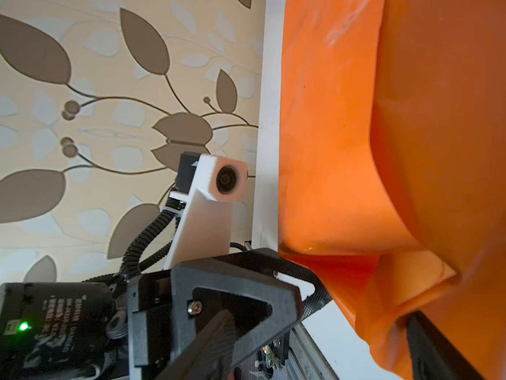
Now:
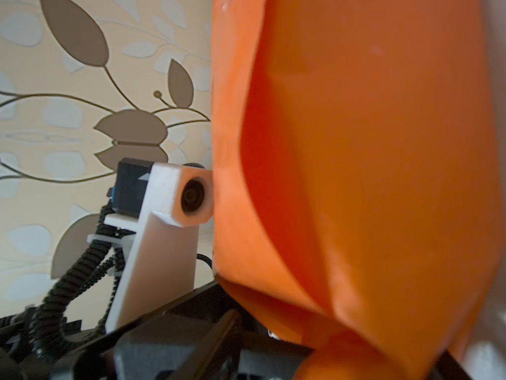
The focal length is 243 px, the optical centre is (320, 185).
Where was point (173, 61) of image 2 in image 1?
[221, 71]
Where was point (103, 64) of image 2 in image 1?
[165, 73]
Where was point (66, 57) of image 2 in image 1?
[136, 67]
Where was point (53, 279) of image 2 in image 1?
[108, 258]
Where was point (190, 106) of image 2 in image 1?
[233, 111]
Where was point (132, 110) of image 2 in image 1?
[184, 113]
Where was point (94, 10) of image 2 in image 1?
[161, 27]
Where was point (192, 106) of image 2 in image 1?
[235, 112]
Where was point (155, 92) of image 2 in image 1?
[205, 98]
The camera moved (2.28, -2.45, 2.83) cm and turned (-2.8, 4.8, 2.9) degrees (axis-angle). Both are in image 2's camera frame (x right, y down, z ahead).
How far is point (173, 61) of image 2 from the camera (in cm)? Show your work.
Same point in image 1: (221, 71)
Lens distortion: small, but non-square pixels can throw off triangulation
Depth: about 61.6 cm
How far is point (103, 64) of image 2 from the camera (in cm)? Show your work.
Same point in image 1: (165, 73)
Lens distortion: small, but non-square pixels can throw off triangulation
Depth: about 54.7 cm
